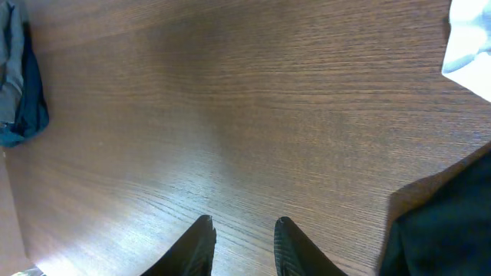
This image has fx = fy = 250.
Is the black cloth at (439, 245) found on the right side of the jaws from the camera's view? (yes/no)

Yes.

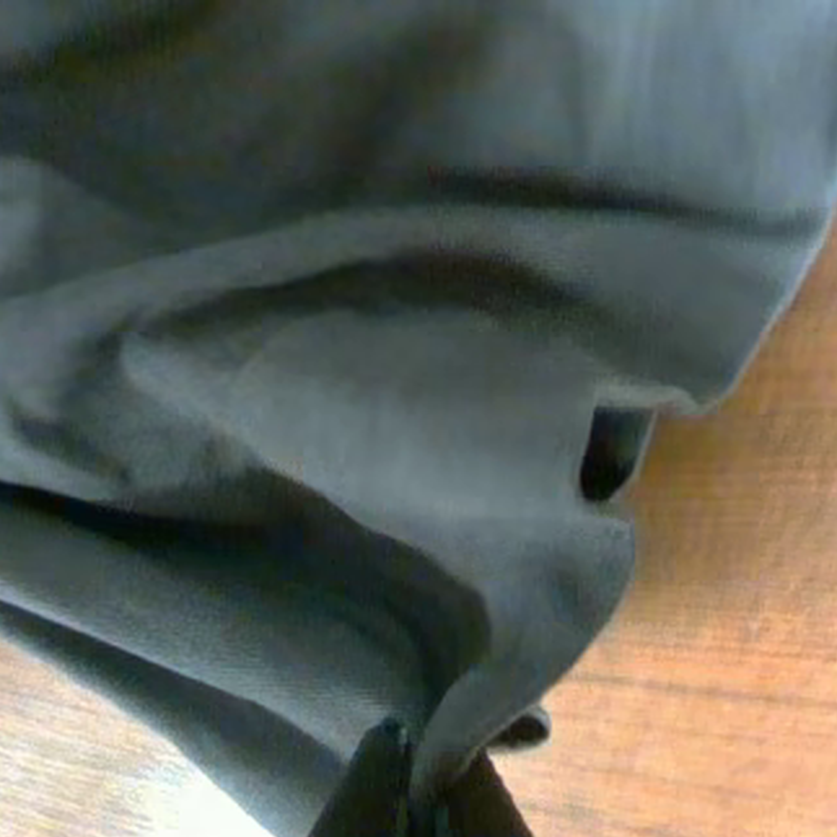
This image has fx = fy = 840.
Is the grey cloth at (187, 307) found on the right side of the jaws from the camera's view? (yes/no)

No.

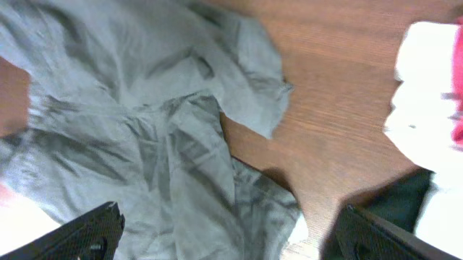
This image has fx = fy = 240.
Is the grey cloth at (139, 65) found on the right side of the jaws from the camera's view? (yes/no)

No.

